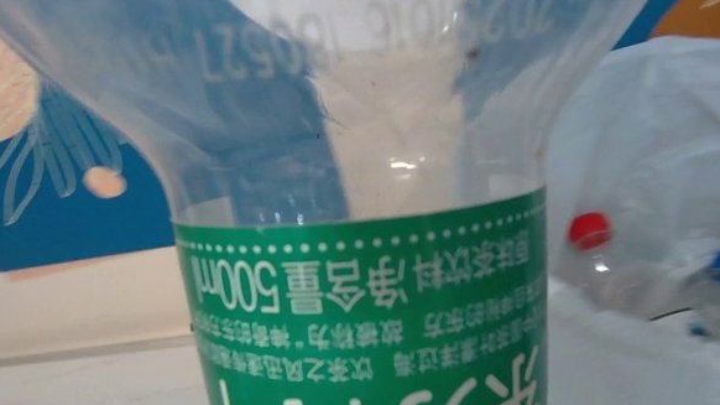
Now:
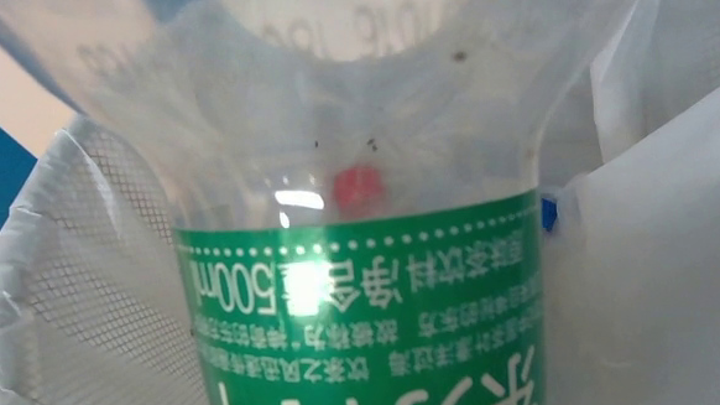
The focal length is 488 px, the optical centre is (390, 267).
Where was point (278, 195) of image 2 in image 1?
moved
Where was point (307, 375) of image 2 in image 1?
moved
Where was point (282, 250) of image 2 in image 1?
moved
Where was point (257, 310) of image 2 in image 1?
moved
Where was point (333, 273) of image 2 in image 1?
moved
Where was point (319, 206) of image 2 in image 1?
moved
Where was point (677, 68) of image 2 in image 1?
out of view
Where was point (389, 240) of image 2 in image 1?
moved
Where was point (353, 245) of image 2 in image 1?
moved
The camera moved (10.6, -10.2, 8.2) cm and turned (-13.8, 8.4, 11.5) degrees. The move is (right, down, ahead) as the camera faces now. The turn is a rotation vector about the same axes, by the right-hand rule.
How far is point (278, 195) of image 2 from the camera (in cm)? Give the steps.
In image 1: it moved, so can't triangulate
Estimated depth ≈ 5.7 cm
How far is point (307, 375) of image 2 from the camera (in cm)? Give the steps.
In image 1: it moved, so can't triangulate
Estimated depth ≈ 5.2 cm
